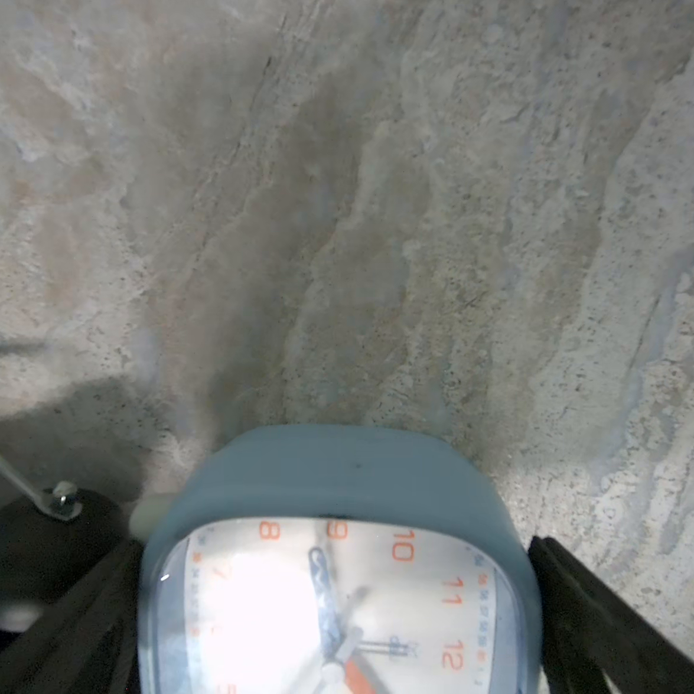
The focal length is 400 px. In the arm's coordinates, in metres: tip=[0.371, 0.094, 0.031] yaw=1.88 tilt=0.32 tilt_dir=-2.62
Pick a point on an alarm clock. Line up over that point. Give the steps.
Alarm clock: pixel (334, 573)
Where the gripper would land: (331, 562)
Offset right in the picture ~ 0.002 m
Offset up in the picture ~ 0.007 m, after correcting for the viewing angle (in raw pixels, the point is below the landing spot)
Picture right, in the arm's axes = (cos(yaw), sin(yaw)) = (cos(1.88), sin(1.88)) = (-0.304, 0.953)
Picture up, in the arm's axes = (-sin(yaw), cos(yaw)) = (-0.953, -0.304)
Move = offset right * picture right + offset up * picture up = 0.002 * (-0.304, 0.953) + 0.007 * (-0.953, -0.304) = (-0.007, 0.000) m
Target = tip + move = (0.371, 0.094) + (-0.007, 0.000) = (0.364, 0.094) m
Distance to move = sqrt((-0.007)**2 + 0.000**2) = 0.007 m
Lined up already (within 0.02 m)? 0.007 < 0.02, so yes
